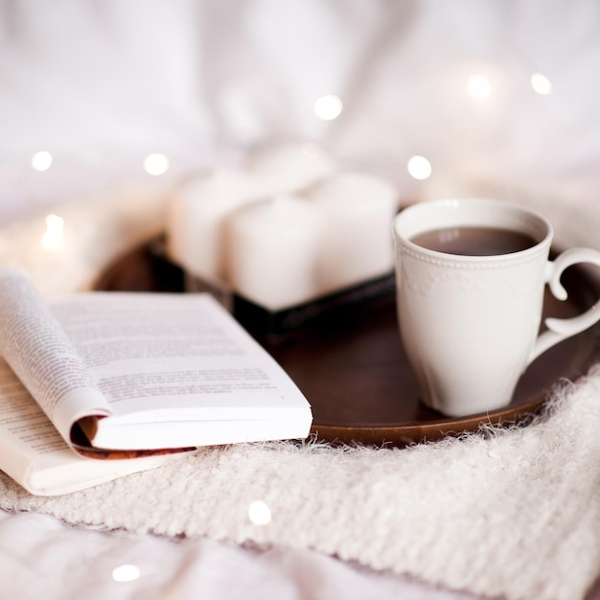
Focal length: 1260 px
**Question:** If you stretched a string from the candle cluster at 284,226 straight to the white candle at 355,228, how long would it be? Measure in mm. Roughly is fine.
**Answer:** 58 mm

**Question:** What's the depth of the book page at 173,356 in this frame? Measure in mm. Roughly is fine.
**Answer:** 682 mm

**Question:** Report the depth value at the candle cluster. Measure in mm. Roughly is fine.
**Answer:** 768 mm

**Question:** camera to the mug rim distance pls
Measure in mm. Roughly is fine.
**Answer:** 710 mm

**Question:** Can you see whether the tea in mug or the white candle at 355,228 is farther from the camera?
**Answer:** the white candle

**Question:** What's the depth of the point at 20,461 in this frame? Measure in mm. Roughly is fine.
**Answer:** 621 mm

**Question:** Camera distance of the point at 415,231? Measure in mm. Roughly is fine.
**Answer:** 699 mm

